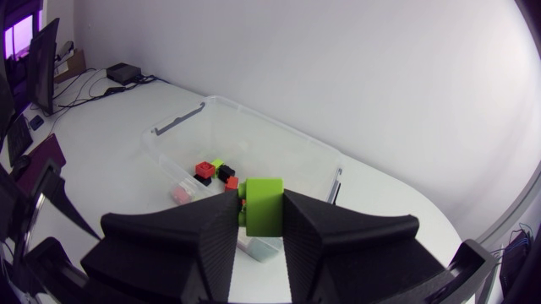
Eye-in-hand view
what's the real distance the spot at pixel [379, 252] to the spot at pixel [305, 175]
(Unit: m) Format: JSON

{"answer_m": 0.307}

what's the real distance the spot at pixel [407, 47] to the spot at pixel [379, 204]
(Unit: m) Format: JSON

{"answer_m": 0.437}

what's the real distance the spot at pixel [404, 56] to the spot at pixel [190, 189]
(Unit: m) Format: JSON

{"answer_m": 0.565}

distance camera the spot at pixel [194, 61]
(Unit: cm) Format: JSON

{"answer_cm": 67.3}

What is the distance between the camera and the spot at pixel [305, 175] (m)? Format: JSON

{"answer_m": 0.340}

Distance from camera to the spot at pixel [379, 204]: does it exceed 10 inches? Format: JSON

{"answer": true}

